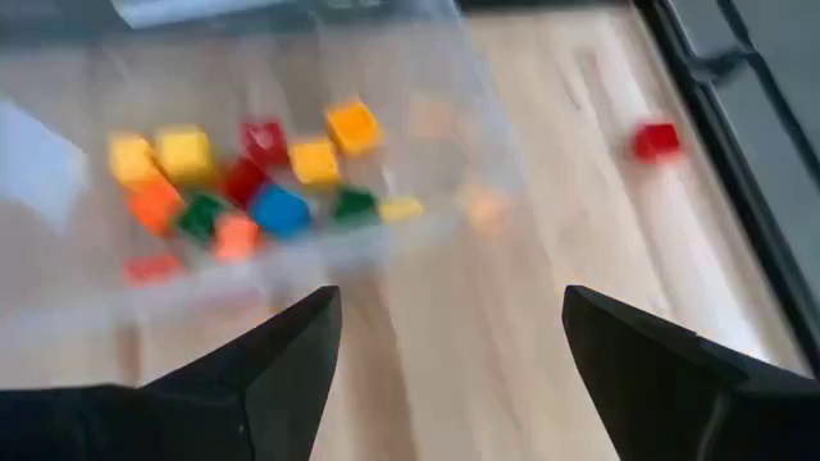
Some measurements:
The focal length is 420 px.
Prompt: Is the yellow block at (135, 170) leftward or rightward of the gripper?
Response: left

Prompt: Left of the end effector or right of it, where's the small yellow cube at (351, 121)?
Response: left

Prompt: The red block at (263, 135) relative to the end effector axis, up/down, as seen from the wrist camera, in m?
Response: 0.010 up

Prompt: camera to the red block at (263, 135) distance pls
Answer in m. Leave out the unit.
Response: 0.333

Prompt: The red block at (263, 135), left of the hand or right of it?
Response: left

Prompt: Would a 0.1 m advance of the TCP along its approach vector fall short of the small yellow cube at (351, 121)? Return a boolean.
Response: True

